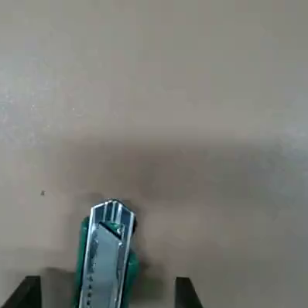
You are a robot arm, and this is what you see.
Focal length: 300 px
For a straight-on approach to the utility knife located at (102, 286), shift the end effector 0.3 centimetres left and 0.5 centimetres up.
